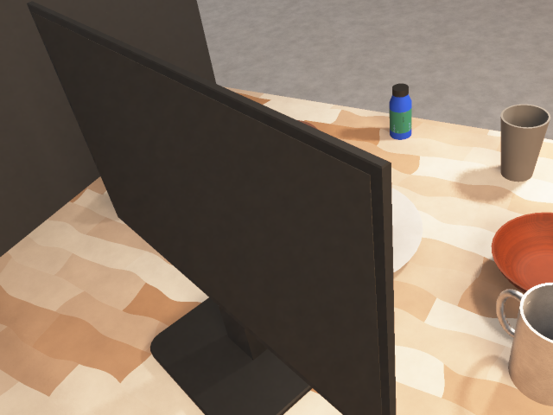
true distance the spot at (259, 362) to the mug near (529, 343) - 32.7 centimeters
estimated depth of the mug near (529, 343) - 60.8 centimeters
the monitor near (242, 229) distance from viewpoint - 51.0 centimeters
the cup near (522, 140) camera depth - 89.1 centimeters
range to the bottle near (400, 112) - 105.9 centimeters
